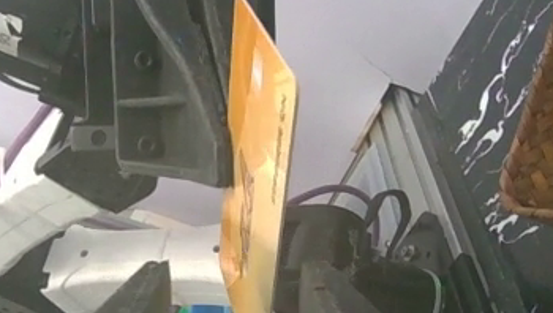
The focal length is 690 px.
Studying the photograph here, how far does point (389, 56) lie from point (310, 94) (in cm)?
9.7

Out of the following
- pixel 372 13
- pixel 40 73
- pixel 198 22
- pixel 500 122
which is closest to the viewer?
pixel 198 22

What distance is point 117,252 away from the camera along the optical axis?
49.6 centimetres

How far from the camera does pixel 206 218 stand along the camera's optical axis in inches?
33.54

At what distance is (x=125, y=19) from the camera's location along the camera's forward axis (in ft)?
0.783

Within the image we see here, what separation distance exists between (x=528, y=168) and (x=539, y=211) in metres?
0.044

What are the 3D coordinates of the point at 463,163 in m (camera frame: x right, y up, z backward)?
(0.157, -0.007, -0.587)

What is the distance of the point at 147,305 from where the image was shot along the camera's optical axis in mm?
108

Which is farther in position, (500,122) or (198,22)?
(500,122)

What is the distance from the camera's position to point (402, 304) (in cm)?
50.8

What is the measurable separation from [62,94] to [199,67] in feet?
0.531

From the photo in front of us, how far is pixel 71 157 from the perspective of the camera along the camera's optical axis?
0.369m

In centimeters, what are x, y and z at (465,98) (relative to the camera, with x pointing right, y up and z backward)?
(16.8, 5.1, -62.4)

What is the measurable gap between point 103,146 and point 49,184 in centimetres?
17.4

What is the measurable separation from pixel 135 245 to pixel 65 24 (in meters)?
0.225

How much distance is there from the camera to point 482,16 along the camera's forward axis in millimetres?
650

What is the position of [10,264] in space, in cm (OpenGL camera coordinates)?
(-20.1, -8.2, -50.4)

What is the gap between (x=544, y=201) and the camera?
0.380 metres

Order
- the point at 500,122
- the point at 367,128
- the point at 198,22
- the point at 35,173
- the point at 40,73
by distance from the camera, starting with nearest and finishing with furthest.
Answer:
the point at 198,22 → the point at 40,73 → the point at 35,173 → the point at 500,122 → the point at 367,128

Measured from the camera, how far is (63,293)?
20.07 inches

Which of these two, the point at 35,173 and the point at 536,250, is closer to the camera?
the point at 35,173

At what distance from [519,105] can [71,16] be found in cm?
36.3

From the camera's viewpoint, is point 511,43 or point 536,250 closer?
point 536,250
